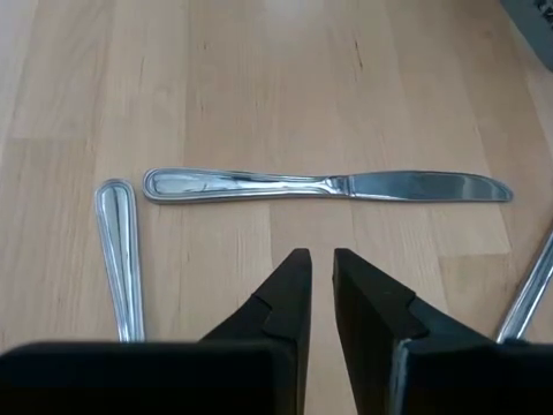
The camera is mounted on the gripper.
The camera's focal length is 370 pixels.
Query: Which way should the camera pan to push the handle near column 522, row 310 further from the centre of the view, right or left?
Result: left
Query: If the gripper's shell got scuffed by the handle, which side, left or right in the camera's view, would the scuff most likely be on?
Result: right
